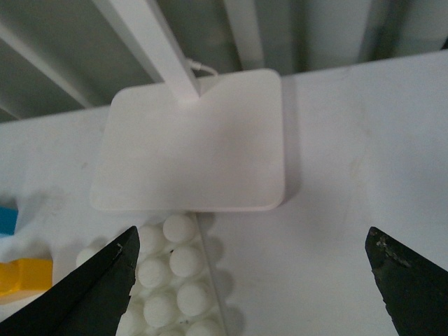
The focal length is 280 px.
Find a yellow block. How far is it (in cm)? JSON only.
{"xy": [25, 278], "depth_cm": 27.2}
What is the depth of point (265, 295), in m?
0.236
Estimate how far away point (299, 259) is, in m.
0.239
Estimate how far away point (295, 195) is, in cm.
26.3
